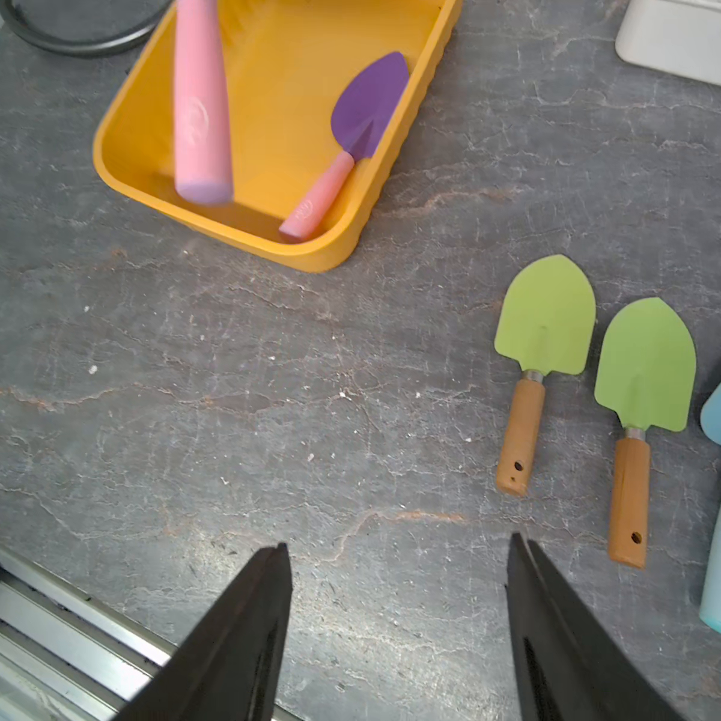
A gripper heading camera-right to come level with the pink handle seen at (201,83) halts here. Which error is this, stopped short or overshot? Return JSON.
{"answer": "overshot"}

In a re-render with exponential distance fog, which would show weaker contrast, the purple shovel or the pink handle? Return JSON.
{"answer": "the purple shovel"}

Suppose a cable pulls the purple shovel and the pink handle toward the lens at the same speed. Does the pink handle arrive first? Return JSON.
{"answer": "yes"}

Sweeping the purple shovel farther from the pink handle: fingers go on which side of the purple shovel, right or left, in the camera view? Return JSON.
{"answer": "left"}

